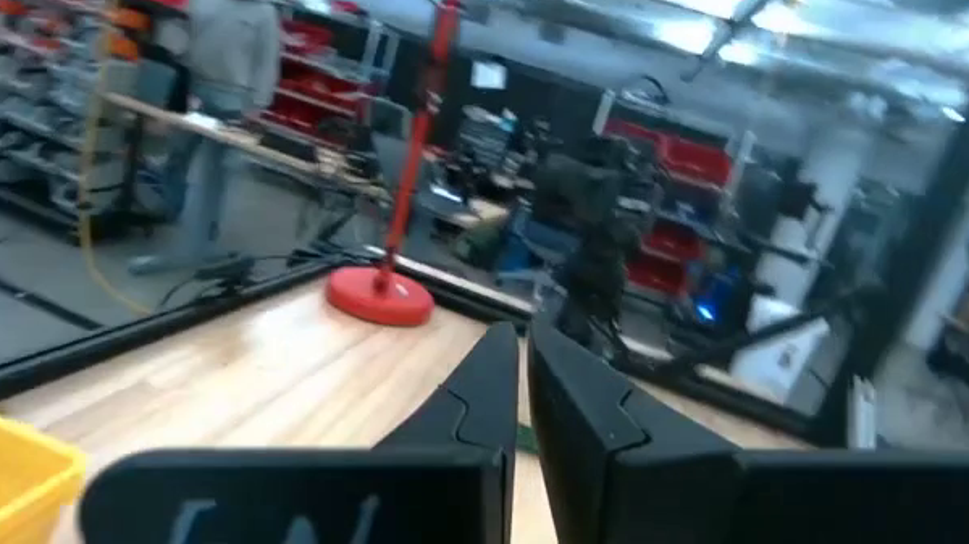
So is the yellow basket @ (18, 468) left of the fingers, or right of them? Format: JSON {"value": "left"}
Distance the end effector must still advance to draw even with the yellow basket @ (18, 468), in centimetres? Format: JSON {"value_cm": 9.4}
